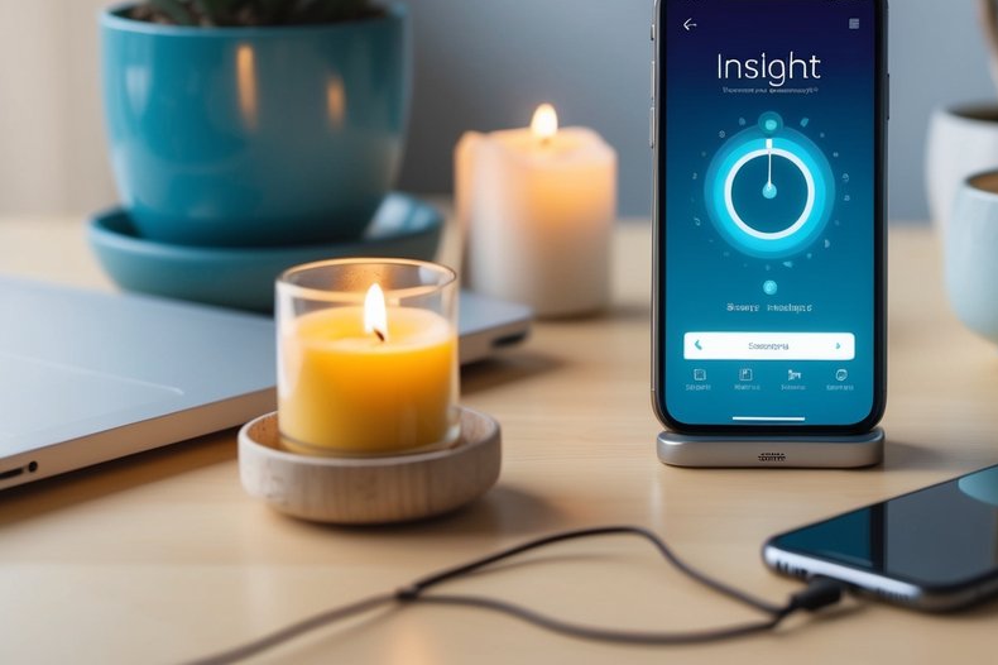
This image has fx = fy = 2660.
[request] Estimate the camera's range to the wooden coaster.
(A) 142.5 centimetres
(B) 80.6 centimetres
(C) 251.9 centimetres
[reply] B
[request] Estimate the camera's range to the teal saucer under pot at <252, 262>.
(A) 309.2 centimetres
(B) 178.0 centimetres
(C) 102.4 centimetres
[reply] C
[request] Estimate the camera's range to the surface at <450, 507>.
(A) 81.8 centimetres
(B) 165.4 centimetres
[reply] A
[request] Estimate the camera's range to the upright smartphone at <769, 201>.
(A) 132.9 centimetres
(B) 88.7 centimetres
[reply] B
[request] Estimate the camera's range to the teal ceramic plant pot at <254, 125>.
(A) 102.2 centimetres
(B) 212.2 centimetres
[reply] A
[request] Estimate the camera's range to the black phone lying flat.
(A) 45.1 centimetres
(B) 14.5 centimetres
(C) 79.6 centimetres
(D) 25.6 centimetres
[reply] C
